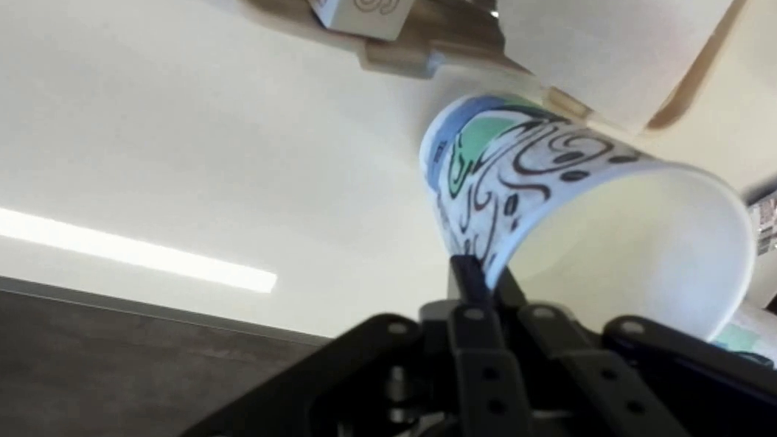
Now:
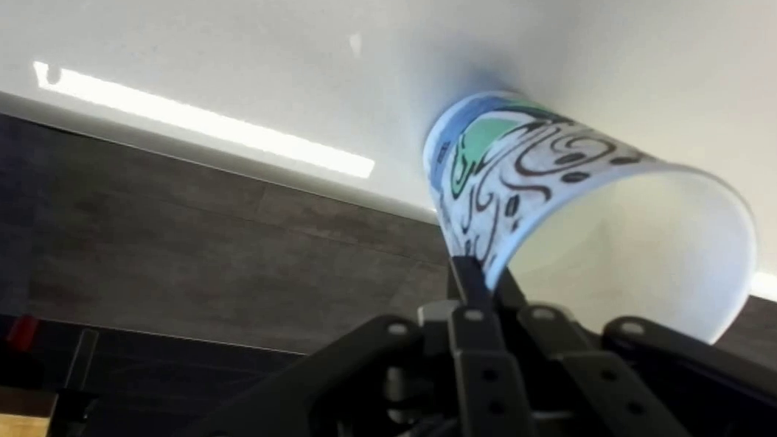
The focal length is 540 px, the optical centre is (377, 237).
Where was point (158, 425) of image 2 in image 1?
out of view
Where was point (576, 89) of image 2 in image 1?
[415, 221]
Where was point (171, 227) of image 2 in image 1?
[47, 358]
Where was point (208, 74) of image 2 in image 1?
[65, 222]
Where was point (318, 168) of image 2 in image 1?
[182, 302]
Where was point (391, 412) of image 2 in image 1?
on the gripper
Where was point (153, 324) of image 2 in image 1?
out of view
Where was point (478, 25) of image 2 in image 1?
[322, 173]
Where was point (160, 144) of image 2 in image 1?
[14, 288]
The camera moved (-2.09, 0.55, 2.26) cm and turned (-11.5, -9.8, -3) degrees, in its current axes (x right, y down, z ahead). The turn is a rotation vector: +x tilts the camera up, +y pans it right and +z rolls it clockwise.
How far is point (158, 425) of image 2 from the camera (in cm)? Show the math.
In image 1: out of view, so can't triangulate
Depth ≈ 172.9 cm
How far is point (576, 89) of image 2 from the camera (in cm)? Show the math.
In image 1: (415, 221)
Lens distortion: small
With the camera's turn undone = (415, 221) rotated by (11.5, 9.8, 3) degrees = (516, 113)
Parallax in x = 516 - 576 = -60 px
Pixels from centre = 516 - 377 = 139 px
Depth = (focal length × move right - pixels from centre × move ahead) / parallax = (540 × (-2.09) - 139 × 2.26) / (-60) = (-1128.6 - 314.14) / (-60) = -1442.74 / (-60) = 24.0 cm
